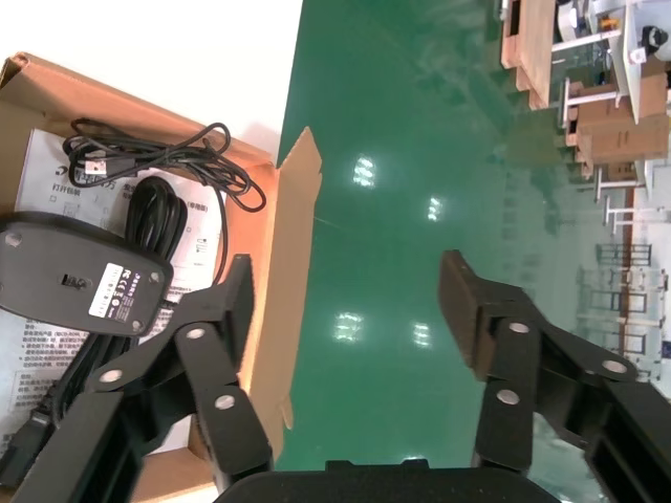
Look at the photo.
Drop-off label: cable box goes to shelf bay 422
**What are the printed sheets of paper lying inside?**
The printed sheets are lying inside an open cardboard box.

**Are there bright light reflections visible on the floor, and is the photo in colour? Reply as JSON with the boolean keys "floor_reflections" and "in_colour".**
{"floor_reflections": true, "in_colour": true}

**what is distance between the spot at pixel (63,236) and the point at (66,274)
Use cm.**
2.2 cm

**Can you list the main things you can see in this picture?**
I can see black gripper fingers, an open cardboard box with black cables, a dark device and printed paper, a shiny green floor, and tables, stools and boxes in the background.

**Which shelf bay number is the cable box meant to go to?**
Shelf bay 422

